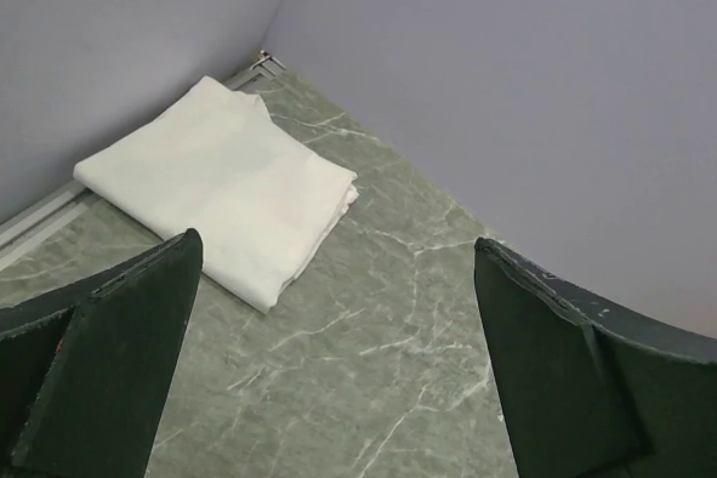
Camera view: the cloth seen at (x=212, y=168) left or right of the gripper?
left
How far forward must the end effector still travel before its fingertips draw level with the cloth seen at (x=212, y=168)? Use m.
~0.273 m
